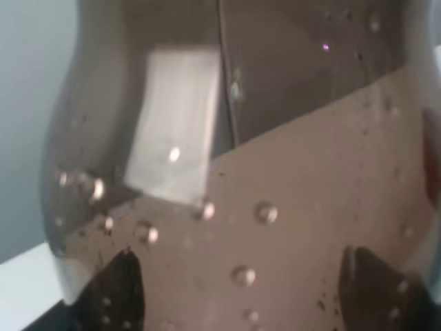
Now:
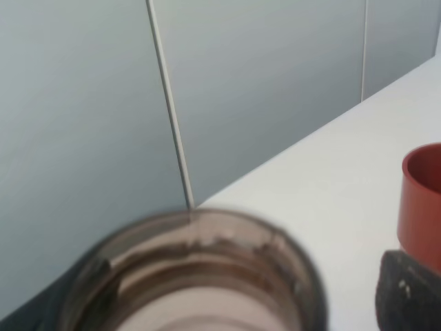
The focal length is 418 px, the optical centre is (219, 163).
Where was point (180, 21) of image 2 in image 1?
out of view
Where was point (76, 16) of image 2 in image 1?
out of view
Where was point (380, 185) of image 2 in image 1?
out of view
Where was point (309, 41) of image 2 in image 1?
out of view
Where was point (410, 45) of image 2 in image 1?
out of view
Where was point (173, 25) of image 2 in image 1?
out of view
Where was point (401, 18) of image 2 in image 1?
out of view
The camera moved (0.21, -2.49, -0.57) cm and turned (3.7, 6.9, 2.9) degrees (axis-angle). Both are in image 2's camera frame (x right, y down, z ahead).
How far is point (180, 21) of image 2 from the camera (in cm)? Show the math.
Same point in image 1: out of view, so can't triangulate
Depth ≈ 48.1 cm
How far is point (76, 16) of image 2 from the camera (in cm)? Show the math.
Same point in image 1: out of view, so can't triangulate
Depth ≈ 40.4 cm
